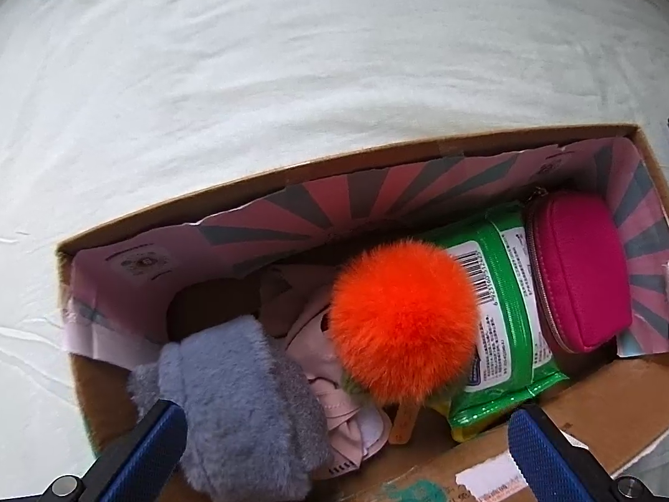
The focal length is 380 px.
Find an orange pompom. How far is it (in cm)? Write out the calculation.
Location: (402, 318)
Endpoints: (361, 254), (447, 384)
Size in pixels = sqrt((447 - 361)^2 + (384 - 254)^2) = 156 px
True size ≈ 6.8 cm
Distance = focal length * true size / size in pixels = 380 * 6.8 / 156 = 16.6 cm
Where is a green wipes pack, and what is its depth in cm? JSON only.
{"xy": [512, 368], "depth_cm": 18.9}
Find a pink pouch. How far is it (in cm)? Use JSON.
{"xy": [575, 247], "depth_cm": 19.7}
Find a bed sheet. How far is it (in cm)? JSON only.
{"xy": [163, 56], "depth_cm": 24.5}
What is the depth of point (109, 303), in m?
0.15
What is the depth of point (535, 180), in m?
0.20
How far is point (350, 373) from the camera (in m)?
0.16
